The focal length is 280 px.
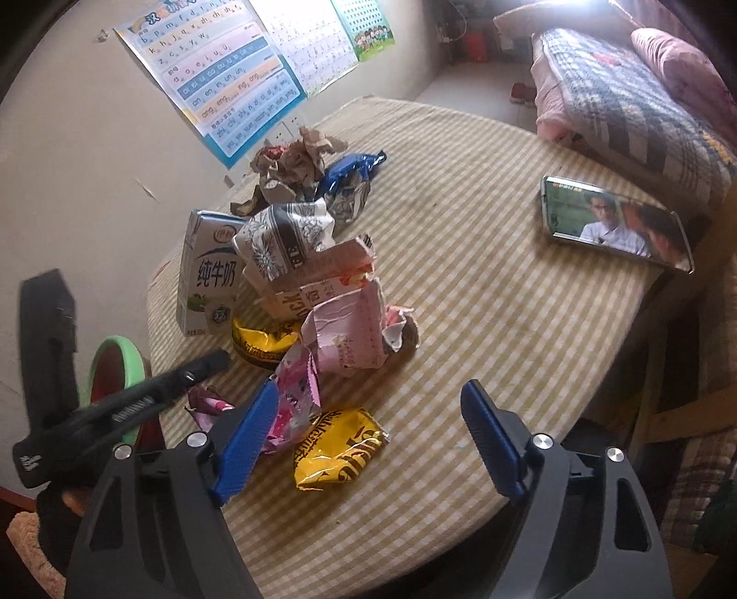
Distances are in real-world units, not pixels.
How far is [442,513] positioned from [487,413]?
94 millimetres

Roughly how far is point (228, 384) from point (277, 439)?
103 mm

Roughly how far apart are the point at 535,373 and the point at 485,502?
8.3 cm

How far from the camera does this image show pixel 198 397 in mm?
182

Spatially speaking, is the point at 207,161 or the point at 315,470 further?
the point at 207,161

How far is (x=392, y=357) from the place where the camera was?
190mm

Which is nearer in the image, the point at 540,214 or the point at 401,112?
the point at 540,214

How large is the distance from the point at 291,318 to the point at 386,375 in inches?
3.42

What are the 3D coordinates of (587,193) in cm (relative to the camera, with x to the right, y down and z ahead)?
(19.2, -10.3, 17.8)

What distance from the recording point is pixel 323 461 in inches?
5.10

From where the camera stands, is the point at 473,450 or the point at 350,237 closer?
the point at 473,450

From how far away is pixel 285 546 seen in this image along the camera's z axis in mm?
146

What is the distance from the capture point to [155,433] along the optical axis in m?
0.267

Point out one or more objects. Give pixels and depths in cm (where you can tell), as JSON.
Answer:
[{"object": "phone", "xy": [617, 226]}, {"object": "pink wrapper", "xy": [207, 406], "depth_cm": 17.7}, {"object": "white milk carton", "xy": [207, 272], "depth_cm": 21.0}, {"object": "checked tablecloth", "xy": [484, 295], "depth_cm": 18.6}, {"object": "blue wrapper", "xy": [350, 171], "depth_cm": 24.4}]

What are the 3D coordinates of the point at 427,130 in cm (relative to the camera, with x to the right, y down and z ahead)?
(7.5, -23.0, 30.4)

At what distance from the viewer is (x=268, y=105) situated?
644mm

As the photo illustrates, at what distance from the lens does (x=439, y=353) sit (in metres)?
0.180

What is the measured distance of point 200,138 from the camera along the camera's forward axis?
0.522 m
